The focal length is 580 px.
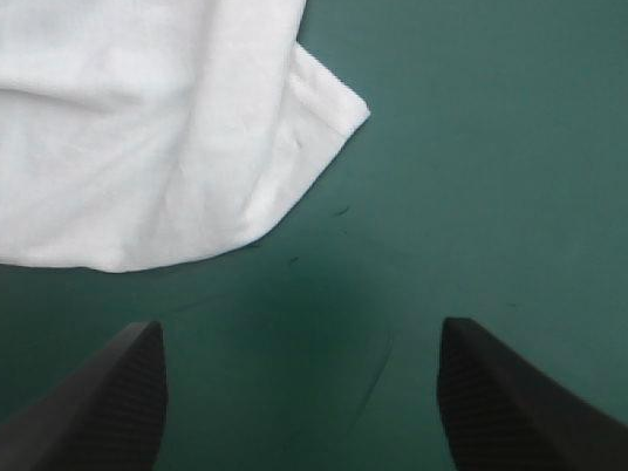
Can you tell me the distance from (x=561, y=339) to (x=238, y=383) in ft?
0.48

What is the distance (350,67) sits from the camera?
273 mm

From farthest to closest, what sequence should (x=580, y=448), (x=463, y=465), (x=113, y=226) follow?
(x=113, y=226) > (x=463, y=465) > (x=580, y=448)

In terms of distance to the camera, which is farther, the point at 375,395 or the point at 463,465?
the point at 375,395

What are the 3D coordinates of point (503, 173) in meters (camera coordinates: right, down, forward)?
(0.088, -0.029, 0.273)

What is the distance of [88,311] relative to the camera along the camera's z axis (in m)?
0.26

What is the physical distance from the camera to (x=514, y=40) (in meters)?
0.28

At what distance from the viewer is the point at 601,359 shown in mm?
271

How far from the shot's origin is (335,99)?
26.6 cm

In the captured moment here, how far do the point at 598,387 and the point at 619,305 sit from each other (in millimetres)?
38

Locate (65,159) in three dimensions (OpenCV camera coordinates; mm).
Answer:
(-114, -35, 262)

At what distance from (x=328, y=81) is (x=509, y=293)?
0.13m

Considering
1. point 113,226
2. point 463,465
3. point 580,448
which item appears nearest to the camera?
point 580,448

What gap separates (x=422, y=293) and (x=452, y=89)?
3.82 inches

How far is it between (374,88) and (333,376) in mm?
135

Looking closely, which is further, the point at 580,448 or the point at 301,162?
the point at 301,162

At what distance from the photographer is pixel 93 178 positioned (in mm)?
260

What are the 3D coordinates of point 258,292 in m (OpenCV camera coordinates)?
(-0.026, 0.026, 0.266)

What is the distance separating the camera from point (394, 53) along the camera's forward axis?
10.81 inches

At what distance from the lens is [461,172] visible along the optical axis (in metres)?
0.27

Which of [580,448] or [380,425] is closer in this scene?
[580,448]

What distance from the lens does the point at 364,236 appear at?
0.27 meters

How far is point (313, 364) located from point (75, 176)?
0.454 feet
